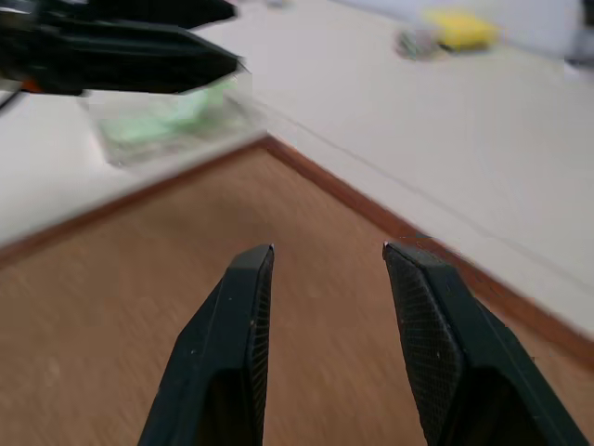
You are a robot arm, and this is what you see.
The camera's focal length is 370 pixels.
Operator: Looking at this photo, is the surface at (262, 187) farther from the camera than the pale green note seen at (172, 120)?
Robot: No
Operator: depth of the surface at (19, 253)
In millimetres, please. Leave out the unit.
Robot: 249
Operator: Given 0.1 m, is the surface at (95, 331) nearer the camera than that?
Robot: No
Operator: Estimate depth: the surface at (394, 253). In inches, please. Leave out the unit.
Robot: 3.6
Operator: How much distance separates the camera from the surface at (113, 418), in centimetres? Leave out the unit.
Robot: 16.6
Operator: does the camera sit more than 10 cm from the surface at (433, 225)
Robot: Yes
